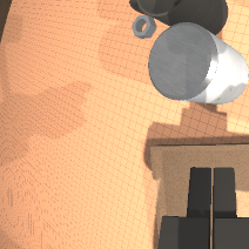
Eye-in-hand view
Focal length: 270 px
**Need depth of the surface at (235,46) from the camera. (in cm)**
The surface at (235,46) sits about 30.2 cm away.

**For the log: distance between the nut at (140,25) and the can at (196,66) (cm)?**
About 20.4 cm.

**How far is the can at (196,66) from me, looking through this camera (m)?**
About 0.222 m from the camera.

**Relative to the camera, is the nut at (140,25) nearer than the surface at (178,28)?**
no

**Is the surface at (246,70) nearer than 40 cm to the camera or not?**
yes

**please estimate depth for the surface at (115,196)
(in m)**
0.448 m from the camera.

